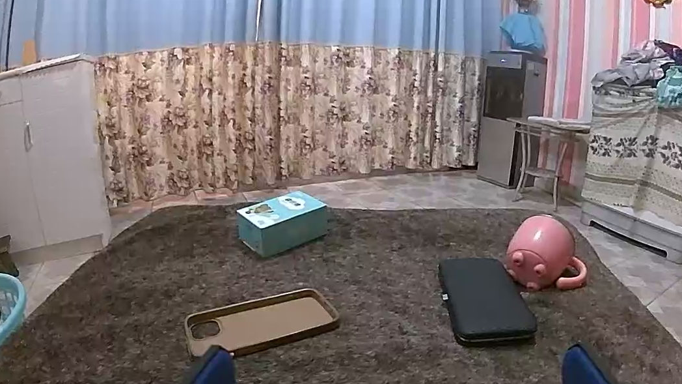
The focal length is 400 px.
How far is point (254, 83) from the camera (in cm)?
225.2
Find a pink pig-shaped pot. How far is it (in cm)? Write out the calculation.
Location: (541, 249)
Edges: (526, 220), (552, 284)
Size in pixels = sqrt((552 - 526)^2 + (284 - 220)^2) = 69 px
Real size: about 8.3 cm
Distance = focal length * real size / size in pixels = 400 * 8.3 / 69 = 48.1 cm
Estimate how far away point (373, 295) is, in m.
0.440
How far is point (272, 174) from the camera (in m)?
2.535
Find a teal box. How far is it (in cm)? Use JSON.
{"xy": [273, 225], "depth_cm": 49.7}
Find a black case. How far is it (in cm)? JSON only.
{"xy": [487, 308], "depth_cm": 39.4}
